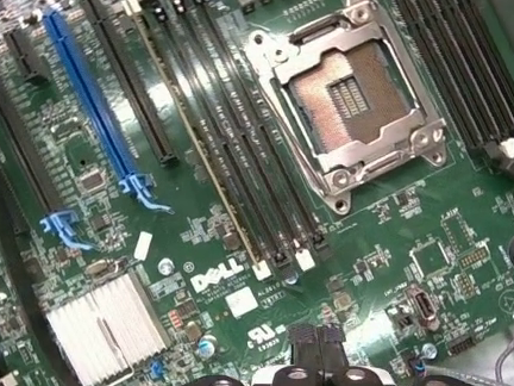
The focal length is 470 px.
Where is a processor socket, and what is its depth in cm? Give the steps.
Pixel: (345, 92)
Opposite edges: (310, 23), (386, 172)
Apparent size = sqrt((386 - 310)**2 + (172 - 23)**2) = 167 px
Real size ~ 8.4 cm
Distance from the camera = focal length * real size / apparent size = 470 * 8.4 / 167 = 23.6 cm
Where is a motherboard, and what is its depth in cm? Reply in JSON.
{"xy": [237, 132], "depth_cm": 23.4}
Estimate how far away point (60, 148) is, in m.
0.234
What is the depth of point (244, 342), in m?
0.237
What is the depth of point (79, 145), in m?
0.234
